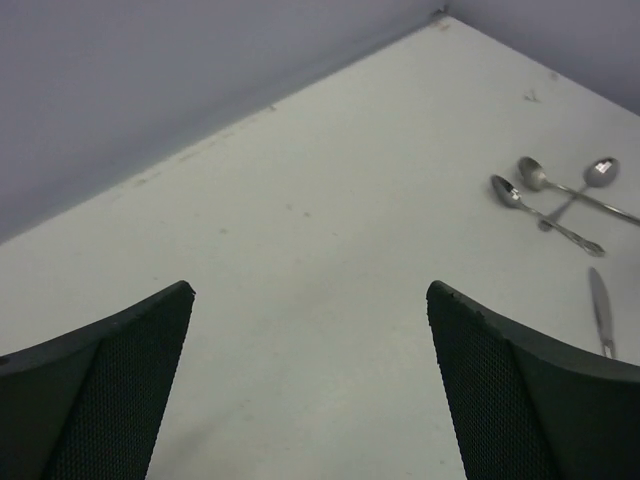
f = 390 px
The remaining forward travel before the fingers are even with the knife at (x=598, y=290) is 18 cm.
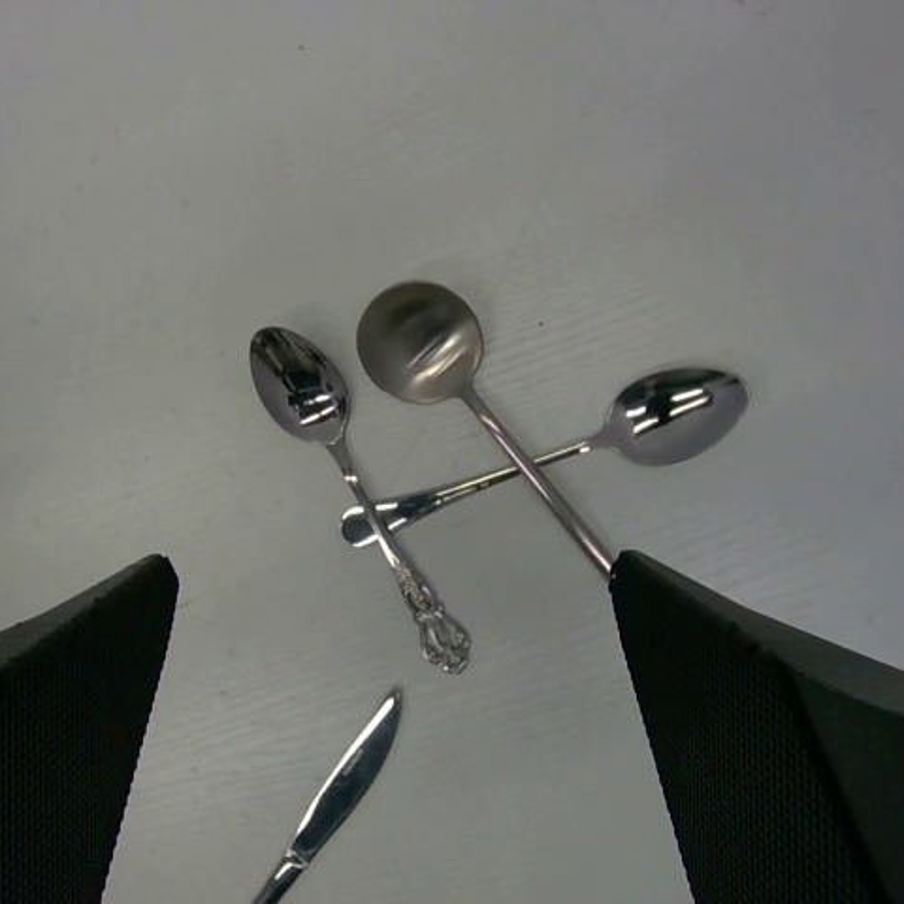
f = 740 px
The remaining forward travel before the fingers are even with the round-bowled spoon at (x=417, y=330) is 14 cm.
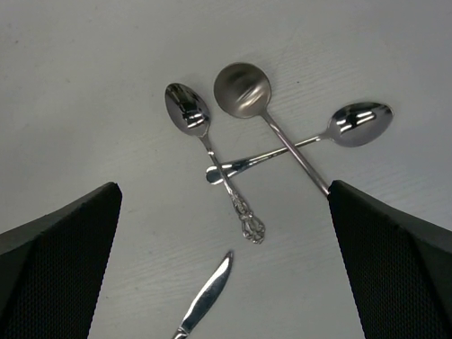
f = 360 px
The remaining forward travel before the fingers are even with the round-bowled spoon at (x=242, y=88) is 14 cm.
